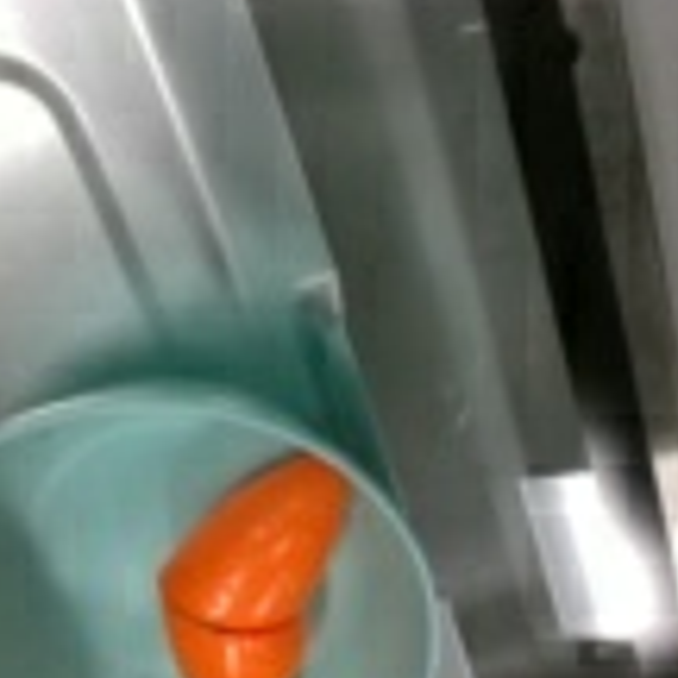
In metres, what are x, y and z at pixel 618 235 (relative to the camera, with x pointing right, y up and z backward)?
(0.072, 0.027, -0.245)

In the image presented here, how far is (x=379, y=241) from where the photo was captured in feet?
0.961

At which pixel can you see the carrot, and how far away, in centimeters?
[254, 580], 23.2 centimeters

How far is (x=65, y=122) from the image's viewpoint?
221 millimetres

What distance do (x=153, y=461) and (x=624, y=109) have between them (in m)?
0.148

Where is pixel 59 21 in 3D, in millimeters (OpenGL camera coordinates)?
(-60, 68, -214)

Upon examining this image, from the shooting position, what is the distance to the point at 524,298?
0.956 ft

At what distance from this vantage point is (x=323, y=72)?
279 millimetres

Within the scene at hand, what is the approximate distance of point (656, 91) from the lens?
10.88 inches

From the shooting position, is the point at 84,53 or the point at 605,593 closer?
the point at 84,53

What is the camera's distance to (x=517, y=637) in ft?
1.079

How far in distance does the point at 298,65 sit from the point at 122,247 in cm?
8.5

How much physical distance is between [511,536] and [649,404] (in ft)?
0.250

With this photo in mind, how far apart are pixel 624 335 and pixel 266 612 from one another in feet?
0.392

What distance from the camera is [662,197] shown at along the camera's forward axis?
0.943 ft

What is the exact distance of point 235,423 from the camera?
24.4 cm
